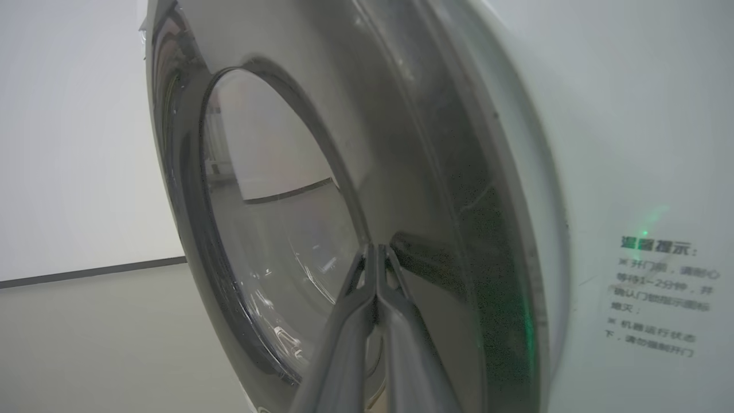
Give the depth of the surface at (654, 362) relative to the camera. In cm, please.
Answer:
Close to 8.1 cm.
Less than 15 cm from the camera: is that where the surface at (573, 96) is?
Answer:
yes
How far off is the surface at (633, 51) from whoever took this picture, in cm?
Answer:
It's roughly 6.7 cm from the lens.
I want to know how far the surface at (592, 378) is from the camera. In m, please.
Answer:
I'd say 0.094 m.
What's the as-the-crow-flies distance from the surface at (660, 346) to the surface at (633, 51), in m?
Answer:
They're about 0.085 m apart.
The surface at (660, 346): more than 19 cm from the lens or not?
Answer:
no
